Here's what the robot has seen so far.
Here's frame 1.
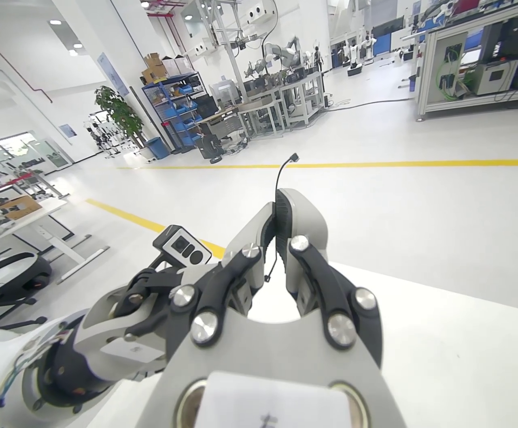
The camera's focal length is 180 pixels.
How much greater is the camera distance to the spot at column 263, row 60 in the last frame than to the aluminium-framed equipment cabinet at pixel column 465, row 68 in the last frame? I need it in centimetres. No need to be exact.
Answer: 99
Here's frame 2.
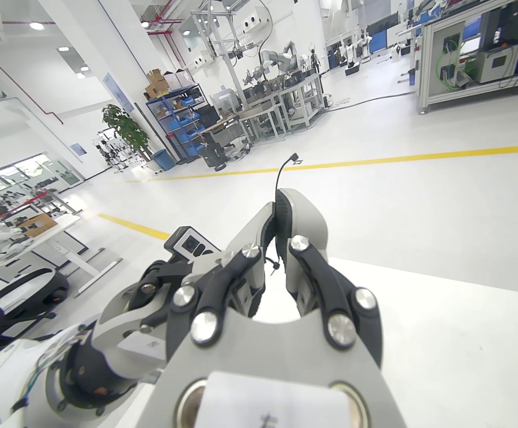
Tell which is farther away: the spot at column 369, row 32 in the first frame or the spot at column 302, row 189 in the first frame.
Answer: spot at column 369, row 32 in the first frame
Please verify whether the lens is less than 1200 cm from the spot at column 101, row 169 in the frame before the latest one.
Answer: yes
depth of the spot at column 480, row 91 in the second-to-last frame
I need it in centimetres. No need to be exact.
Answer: 203
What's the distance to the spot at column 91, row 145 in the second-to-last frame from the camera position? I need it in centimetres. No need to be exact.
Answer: 584
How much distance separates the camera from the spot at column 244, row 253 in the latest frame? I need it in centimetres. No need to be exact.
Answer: 9
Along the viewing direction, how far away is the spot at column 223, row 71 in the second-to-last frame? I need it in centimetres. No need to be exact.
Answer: 480
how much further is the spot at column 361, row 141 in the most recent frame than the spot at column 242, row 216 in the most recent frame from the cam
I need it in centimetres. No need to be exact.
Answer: 37
